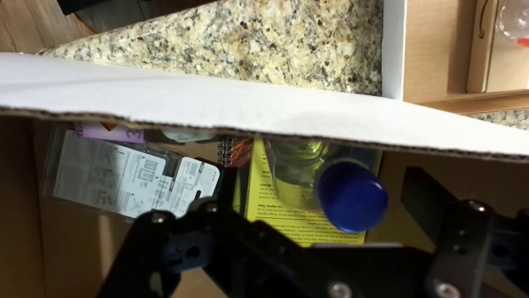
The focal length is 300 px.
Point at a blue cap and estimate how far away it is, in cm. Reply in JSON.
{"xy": [351, 195], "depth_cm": 13.5}
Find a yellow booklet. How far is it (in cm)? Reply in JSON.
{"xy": [306, 226], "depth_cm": 34.5}
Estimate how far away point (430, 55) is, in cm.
34.4
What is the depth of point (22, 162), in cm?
32.4
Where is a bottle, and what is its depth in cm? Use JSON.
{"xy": [325, 182], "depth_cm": 14.6}
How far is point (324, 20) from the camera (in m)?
0.326
